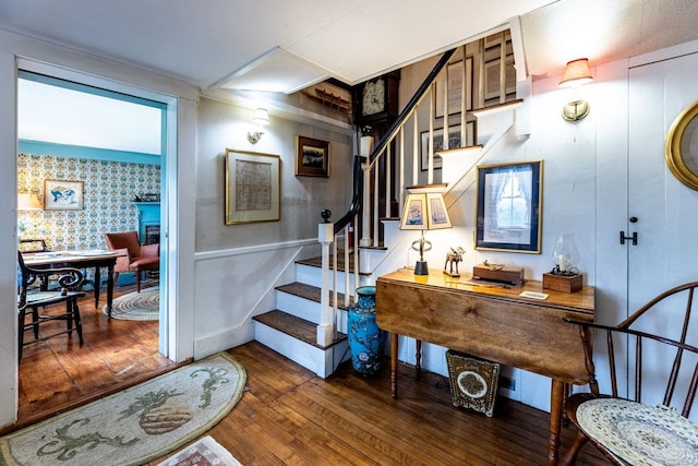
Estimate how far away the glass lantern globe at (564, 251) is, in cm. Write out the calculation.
Edges: (563, 233), (566, 275)
Physical span: about 23.8 cm
Apparent span = sqrt((566 - 563)^2 + (275 - 233)^2) = 42 px
Focal length: about 310 px
Depth = focal length * physical span / apparent span = 310 * 23.8 / 42 = 175.7 cm
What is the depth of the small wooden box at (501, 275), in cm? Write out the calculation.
Edges: (472, 272), (524, 276)
Physical span: about 30.4 cm
Apparent span = sqrt((524 - 472)^2 + (276 - 272)^2) = 52 px
Depth = focal length * physical span / apparent span = 310 * 30.4 / 52 = 181.2 cm
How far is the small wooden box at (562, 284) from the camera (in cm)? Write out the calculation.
Edges: (542, 282), (582, 284)
Physical span: about 21.6 cm
Apparent span = sqrt((582 - 542)^2 + (284 - 282)^2) = 40 px
Depth = focal length * physical span / apparent span = 310 * 21.6 / 40 = 167.4 cm
